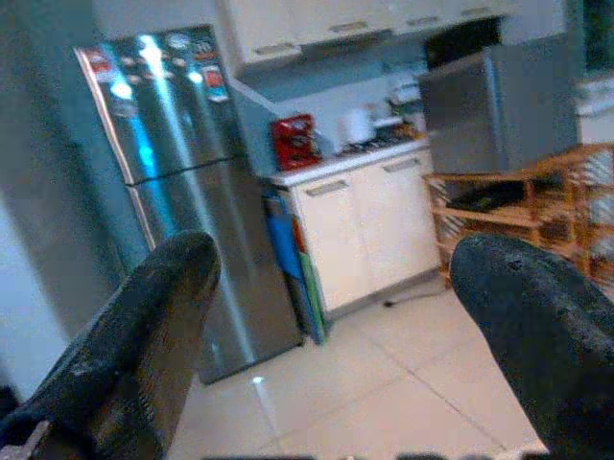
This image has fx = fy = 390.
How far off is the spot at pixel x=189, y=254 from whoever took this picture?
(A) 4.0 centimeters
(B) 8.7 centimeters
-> B
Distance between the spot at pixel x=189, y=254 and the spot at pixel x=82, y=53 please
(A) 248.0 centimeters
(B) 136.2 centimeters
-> B
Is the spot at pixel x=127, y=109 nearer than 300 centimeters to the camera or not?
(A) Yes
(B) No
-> A
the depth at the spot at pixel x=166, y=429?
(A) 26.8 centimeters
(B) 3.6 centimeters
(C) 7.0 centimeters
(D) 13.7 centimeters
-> C
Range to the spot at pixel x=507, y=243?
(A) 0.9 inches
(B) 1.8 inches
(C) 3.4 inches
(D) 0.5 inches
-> C
